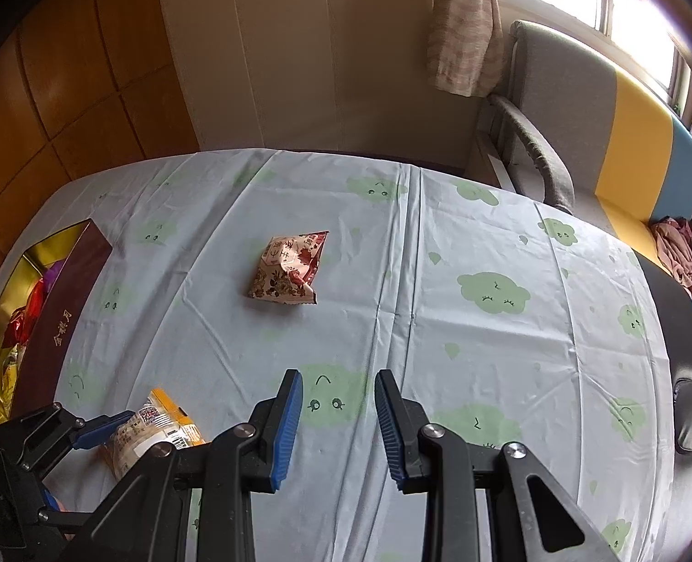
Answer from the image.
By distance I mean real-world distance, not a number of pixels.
Point x=572, y=381 and point x=255, y=319 are 27 cm apart.
A string stretched from point x=131, y=161 to point x=439, y=370 would measure 137 cm.
The depth of point x=131, y=161 is 89 cm.
